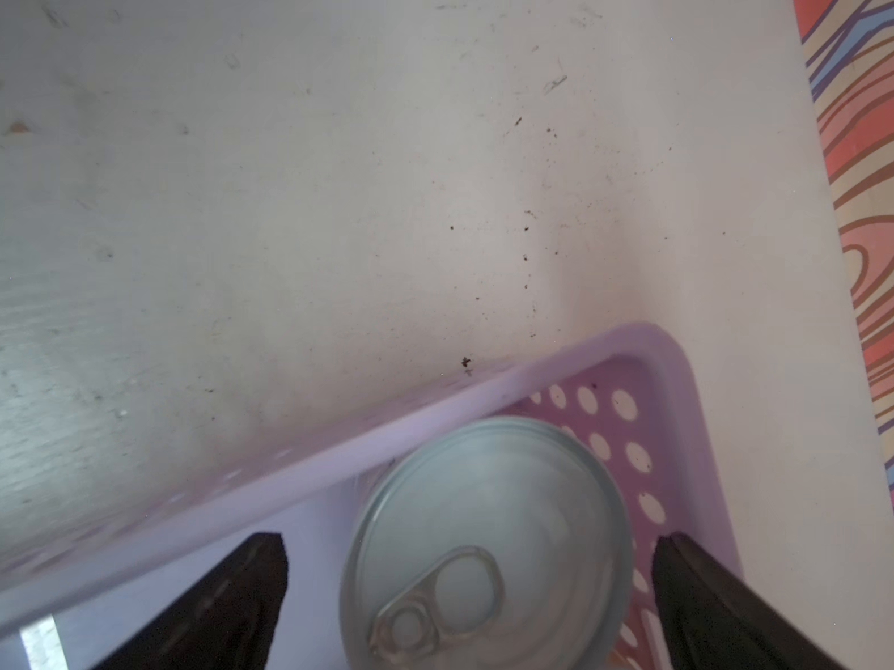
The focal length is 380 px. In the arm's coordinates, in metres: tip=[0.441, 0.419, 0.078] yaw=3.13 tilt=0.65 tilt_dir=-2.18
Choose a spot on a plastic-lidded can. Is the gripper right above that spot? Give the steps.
Plastic-lidded can: pixel (485, 589)
Where the gripper would land: (477, 554)
Error right in the picture: about 0.003 m
Error up in the picture: about -0.009 m
Picture right, in the arm's axes = (cos(yaw), sin(yaw)) = (cos(3.13), sin(3.13)) = (-1.000, 0.012)
Picture up, in the arm's axes = (-sin(yaw), cos(yaw)) = (-0.012, -1.000)
Move = error right * picture right + error up * picture up = 0.003 * (-1.000, 0.012) + (-0.009) * (-0.012, -1.000) = (-0.003, 0.009) m
Goal = tip + move = (0.441, 0.419) + (-0.003, 0.009) = (0.438, 0.428) m
Length of the move = sqrt((-0.003)^2 + 0.009^2) = 0.009 m
Lined up (within 0.02 m)? 0.009 < 0.02, so yes
